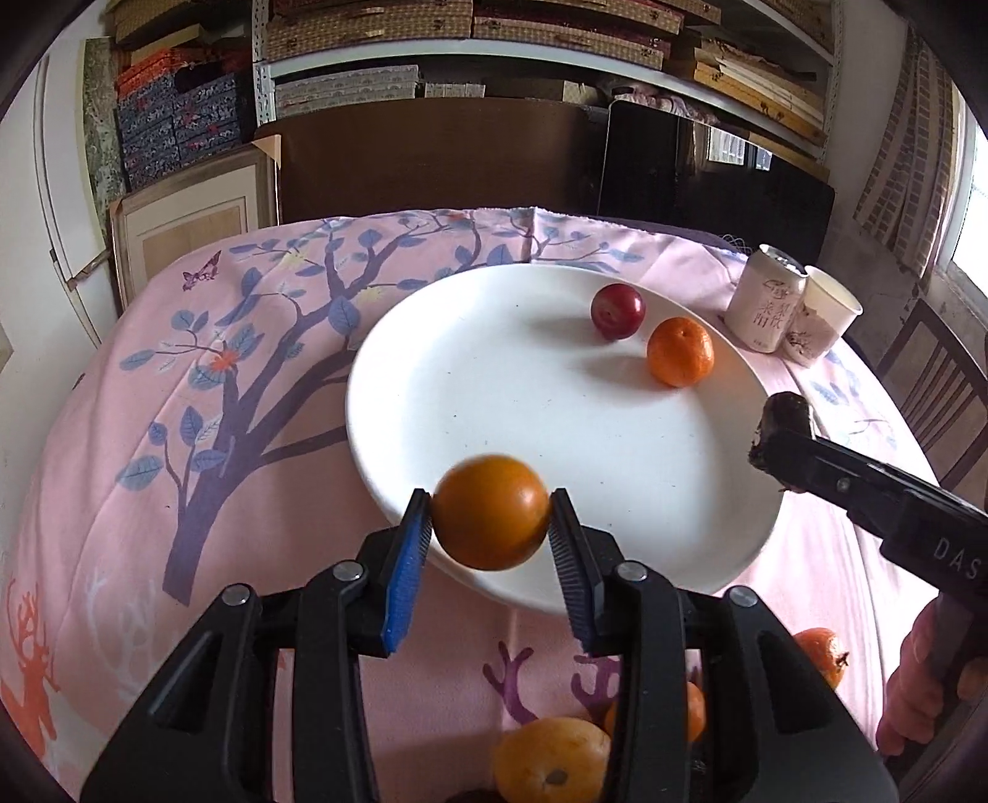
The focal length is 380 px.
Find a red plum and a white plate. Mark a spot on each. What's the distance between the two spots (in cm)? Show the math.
Red plum: pixel (618, 311), depth ≈ 24.7 cm
White plate: pixel (470, 383), depth ≈ 23.1 cm
Offset across the image ≈ 11.4 cm
Depth offset = 24.7 - 23.1 = 1.6 cm
Total distance = √(offset across the image² + depth offset²) = √(11.4² + 1.6²) = 11.5 cm
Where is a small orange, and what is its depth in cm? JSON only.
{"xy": [680, 353], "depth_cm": 22.1}
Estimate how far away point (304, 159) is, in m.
0.761
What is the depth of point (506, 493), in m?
0.100
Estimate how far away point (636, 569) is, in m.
0.076
